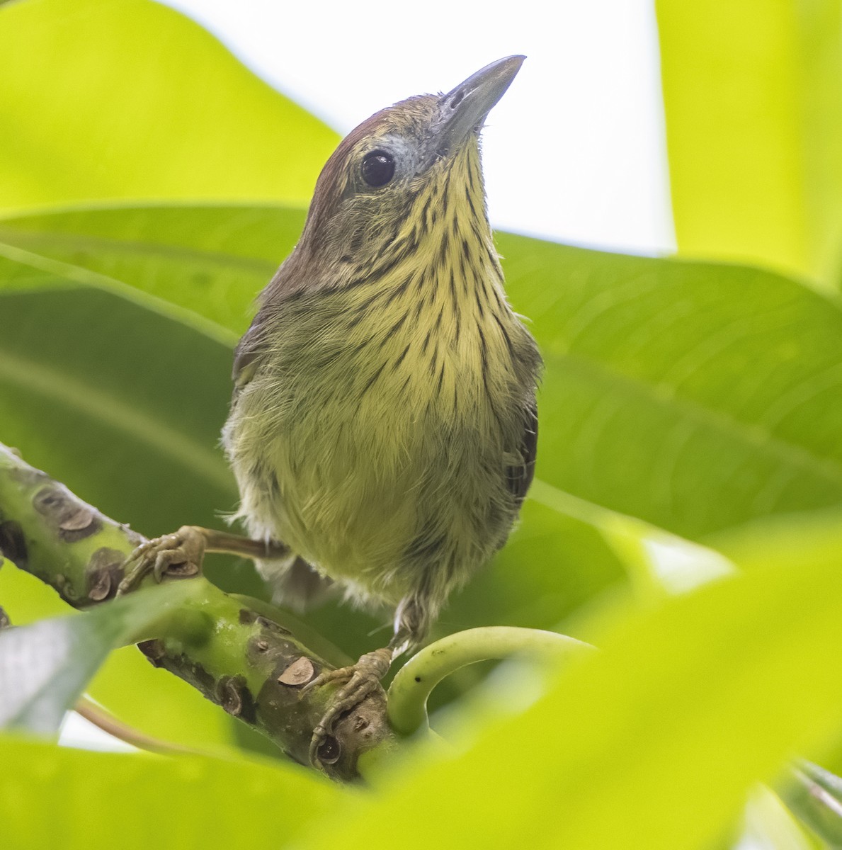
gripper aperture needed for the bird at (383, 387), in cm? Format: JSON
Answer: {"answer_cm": 5.1}
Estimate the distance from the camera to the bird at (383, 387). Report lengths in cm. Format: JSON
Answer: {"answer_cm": 25.0}
